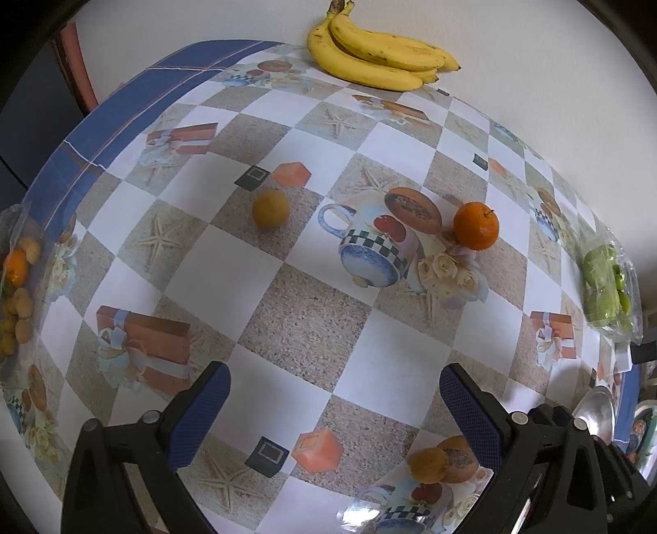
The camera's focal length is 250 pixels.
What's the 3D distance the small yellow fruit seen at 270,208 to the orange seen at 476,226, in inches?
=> 5.9 in
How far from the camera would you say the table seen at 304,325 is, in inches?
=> 6.2 in
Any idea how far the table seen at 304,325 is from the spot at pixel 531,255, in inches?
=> 9.4 in
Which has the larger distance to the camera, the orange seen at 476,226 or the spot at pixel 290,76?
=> The spot at pixel 290,76
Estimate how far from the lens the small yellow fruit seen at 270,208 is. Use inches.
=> 6.1 in
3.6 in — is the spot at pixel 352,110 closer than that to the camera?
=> No
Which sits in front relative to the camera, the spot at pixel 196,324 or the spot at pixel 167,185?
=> The spot at pixel 196,324
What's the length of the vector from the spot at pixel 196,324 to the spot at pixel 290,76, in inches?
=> 12.5 in
